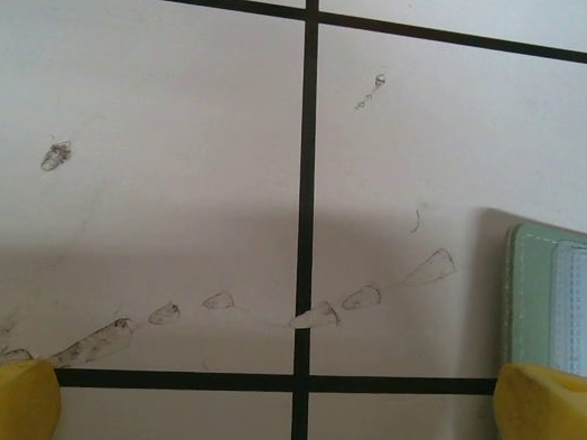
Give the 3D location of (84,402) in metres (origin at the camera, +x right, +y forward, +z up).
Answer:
(-0.047, 0.095, -0.041)

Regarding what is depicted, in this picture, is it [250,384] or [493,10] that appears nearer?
[250,384]

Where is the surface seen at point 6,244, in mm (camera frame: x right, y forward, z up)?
(-66, 98, -6)

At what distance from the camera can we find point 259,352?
0.106m

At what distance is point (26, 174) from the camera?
102 millimetres

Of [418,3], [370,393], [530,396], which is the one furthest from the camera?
[418,3]

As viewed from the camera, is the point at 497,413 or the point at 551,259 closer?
the point at 497,413

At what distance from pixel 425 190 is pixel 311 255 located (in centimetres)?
3.7

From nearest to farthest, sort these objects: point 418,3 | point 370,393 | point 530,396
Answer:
point 530,396, point 370,393, point 418,3

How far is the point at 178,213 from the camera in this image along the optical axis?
108 mm

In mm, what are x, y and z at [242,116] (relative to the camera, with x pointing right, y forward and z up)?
(-14, 117, 27)

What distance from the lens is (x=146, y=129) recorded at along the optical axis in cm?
11.1

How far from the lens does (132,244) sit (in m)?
0.104

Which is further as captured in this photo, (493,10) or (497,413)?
(493,10)

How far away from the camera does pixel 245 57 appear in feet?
0.395

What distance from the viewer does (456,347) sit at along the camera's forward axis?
11.7 centimetres

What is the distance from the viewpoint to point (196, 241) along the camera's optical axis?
10.8cm

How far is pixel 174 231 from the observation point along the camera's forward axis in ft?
0.351

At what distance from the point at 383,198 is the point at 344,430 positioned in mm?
59

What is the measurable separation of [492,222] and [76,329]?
0.365ft

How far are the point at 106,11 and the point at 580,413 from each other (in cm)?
13.5

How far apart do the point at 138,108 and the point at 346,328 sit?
0.077 m

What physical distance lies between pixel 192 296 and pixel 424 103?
0.276ft
